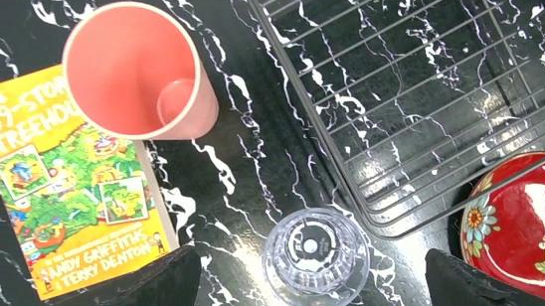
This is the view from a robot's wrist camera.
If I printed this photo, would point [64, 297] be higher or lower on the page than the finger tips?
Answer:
Point [64, 297] is lower in the photo.
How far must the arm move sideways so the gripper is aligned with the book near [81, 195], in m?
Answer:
0.218 meters to the left.
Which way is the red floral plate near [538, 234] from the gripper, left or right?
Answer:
Easy: right.
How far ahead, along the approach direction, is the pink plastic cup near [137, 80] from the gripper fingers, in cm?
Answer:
21.1 centimeters along the approach axis.
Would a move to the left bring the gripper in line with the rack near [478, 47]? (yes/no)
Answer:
No
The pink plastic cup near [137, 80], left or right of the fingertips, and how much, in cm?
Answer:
About 15.5 centimeters to the left, I think.
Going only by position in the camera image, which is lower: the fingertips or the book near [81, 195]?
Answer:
In the camera image, the fingertips appear lower than the book near [81, 195].
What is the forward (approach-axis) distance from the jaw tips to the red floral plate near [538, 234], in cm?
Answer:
15.2 centimeters forward.
